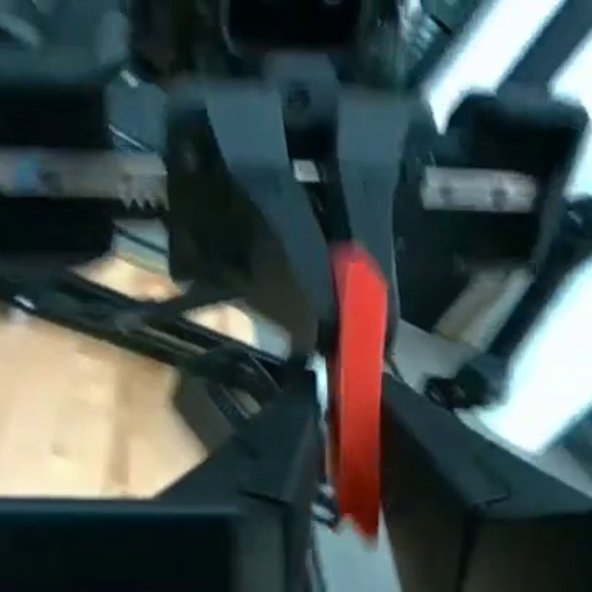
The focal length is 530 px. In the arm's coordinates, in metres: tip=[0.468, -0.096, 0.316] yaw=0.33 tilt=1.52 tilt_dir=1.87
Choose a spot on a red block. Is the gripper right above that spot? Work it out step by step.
Red block: pixel (360, 469)
Going straight down, the gripper lands: below the picture
Offset right in the picture: about 0.002 m
Offset up in the picture: about -0.023 m (measured parallel to the ground, though from here the point appears above the landing spot)
Picture right, in the arm's axes = (cos(yaw), sin(yaw)) = (cos(0.33), sin(0.33)) = (0.946, 0.324)
Picture up, in the arm's axes = (-sin(yaw), cos(yaw)) = (-0.324, 0.946)
Move = offset right * picture right + offset up * picture up = 0.002 * (0.946, 0.324) + (-0.023) * (-0.324, 0.946) = (0.009, -0.021) m
Target = tip + move = (0.468, -0.096) + (0.009, -0.021) = (0.477, -0.117) m
Distance to move = sqrt(0.009^2 + (-0.021)^2) = 0.023 m
Lined up (within 0.02 m)? 0.023 >= 0.02, so no
